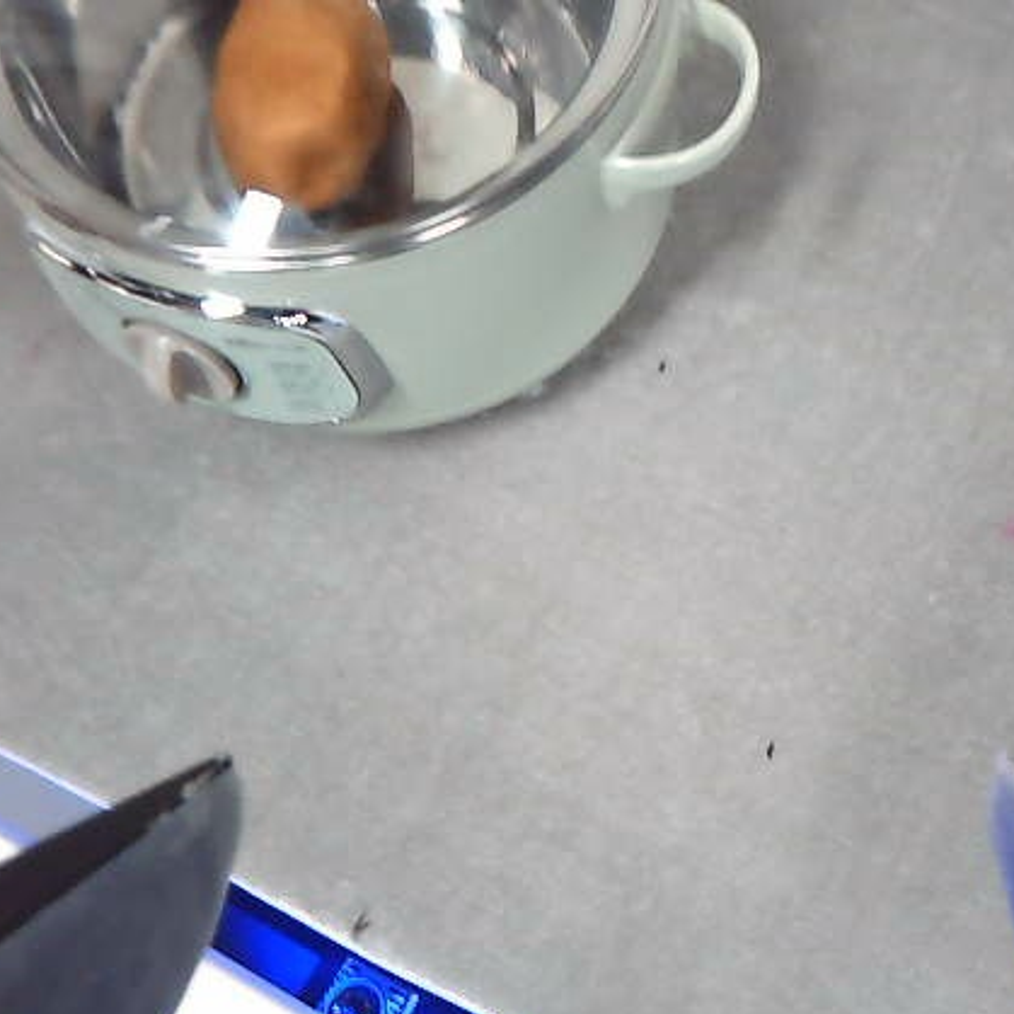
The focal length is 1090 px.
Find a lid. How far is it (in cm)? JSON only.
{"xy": [83, 95], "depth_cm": 39.8}
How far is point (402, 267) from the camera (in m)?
0.329
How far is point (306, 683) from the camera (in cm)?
42.3
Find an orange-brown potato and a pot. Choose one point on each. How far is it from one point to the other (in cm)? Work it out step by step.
Orange-brown potato: at (306, 85), depth ≈ 37.1 cm
Pot: at (422, 303), depth ≈ 35.1 cm
Difference across the image ≈ 8.9 cm
Depth difference = 37.1 - 35.1 = 2.0 cm
Total distance = sqrt(difference across the image^2 + depth difference^2) = sqrt(8.9^2 + 2.0^2) = 9.1 cm
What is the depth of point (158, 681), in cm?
42.4
